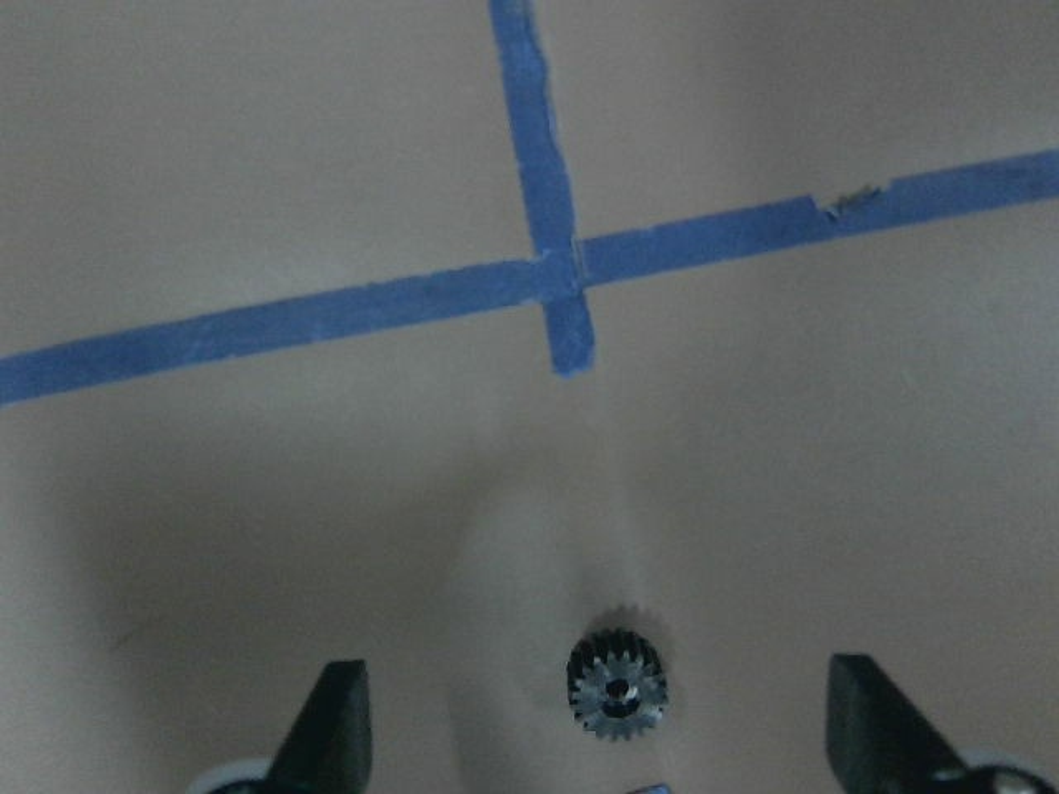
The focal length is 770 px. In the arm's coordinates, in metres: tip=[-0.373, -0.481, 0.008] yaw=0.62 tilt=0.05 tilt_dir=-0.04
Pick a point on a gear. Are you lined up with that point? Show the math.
Gear: pixel (616, 679)
Spot straight below the gripper: (588, 651)
Offset right in the picture ~ 0.006 m
Offset up in the picture ~ -0.007 m
Picture right, in the arm's axes = (cos(yaw), sin(yaw)) = (cos(0.62), sin(0.62)) = (0.814, 0.581)
Picture up, in the arm's axes = (-sin(yaw), cos(yaw)) = (-0.581, 0.814)
Move = offset right * picture right + offset up * picture up = 0.006 * (0.814, 0.581) + (-0.007) * (-0.581, 0.814) = (0.009, -0.002) m
Target = tip + move = (-0.373, -0.481) + (0.009, -0.002) = (-0.364, -0.483) m
Distance to move = sqrt(0.009**2 + (-0.002)**2) = 0.009 m
Lined up (within 0.02 m)? 0.009 < 0.02, so yes
